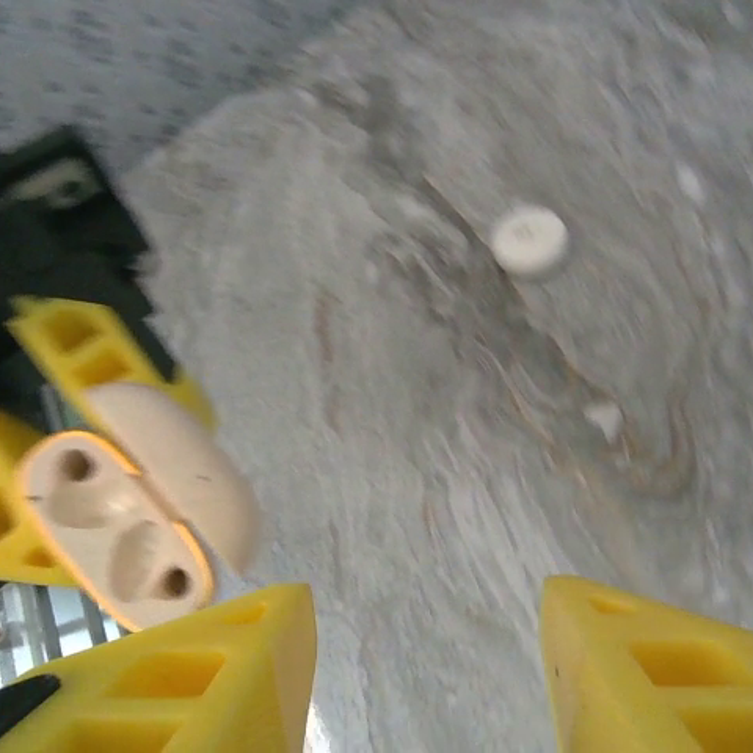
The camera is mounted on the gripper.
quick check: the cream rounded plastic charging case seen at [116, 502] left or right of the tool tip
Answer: left
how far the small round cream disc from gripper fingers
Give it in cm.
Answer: approx. 33.6 centimeters
